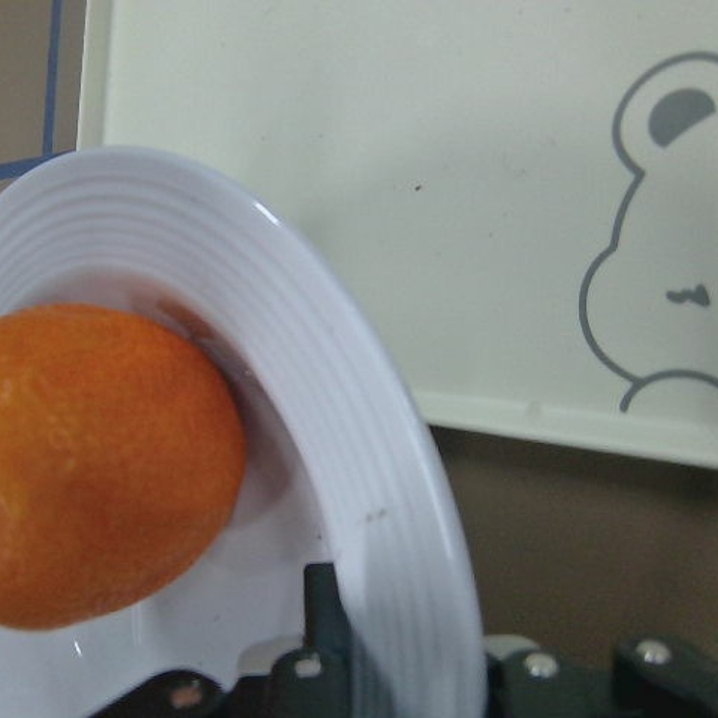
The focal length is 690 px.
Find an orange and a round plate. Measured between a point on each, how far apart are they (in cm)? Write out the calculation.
Orange: pixel (69, 437), depth ≈ 14.0 cm
Round plate: pixel (136, 231), depth ≈ 15.5 cm
Offset in the image plane ≈ 4.6 cm
Depth offset = 15.5 - 14.0 = 1.5 cm
Straight-line distance = sqrt(offset in the image plane^2 + depth offset^2) = sqrt(4.6^2 + 1.5^2) = 4.8 cm
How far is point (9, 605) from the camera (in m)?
0.15
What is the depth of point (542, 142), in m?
0.21
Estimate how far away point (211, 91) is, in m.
0.31
